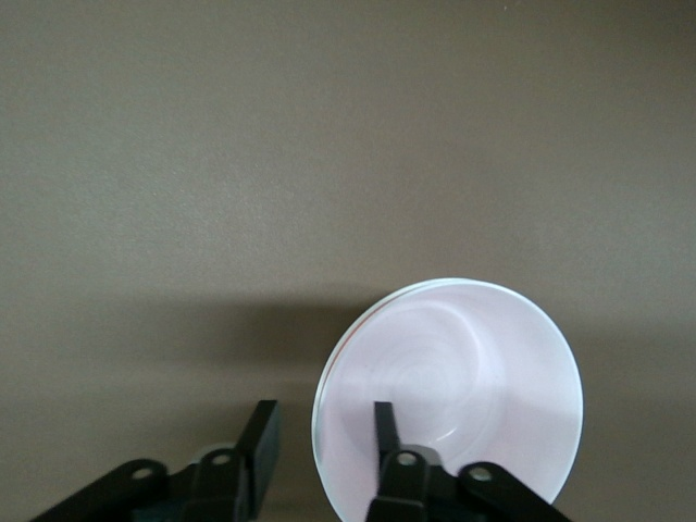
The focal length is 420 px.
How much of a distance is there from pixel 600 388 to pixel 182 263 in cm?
24.5

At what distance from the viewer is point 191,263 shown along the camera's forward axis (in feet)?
0.652

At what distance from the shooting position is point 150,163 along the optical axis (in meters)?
0.194

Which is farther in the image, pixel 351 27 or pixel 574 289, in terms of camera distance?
pixel 574 289

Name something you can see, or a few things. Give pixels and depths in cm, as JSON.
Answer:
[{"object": "bowl", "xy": [479, 381], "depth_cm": 20.6}]

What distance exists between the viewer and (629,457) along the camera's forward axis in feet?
0.834

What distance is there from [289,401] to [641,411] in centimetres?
21.3

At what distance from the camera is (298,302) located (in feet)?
0.689

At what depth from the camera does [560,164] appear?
238 mm

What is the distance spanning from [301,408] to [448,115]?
0.170 metres

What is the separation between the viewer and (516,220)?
0.233 m

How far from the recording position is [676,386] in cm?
26.0

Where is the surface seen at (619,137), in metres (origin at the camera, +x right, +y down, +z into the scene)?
(0.157, -0.075, 0.245)

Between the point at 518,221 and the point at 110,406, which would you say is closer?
the point at 110,406

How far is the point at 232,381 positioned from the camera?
204 mm

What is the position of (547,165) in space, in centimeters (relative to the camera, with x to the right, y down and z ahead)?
(11.0, -5.6, 23.6)

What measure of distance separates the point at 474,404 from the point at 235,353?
0.396 ft

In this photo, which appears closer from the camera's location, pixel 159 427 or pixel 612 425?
pixel 159 427
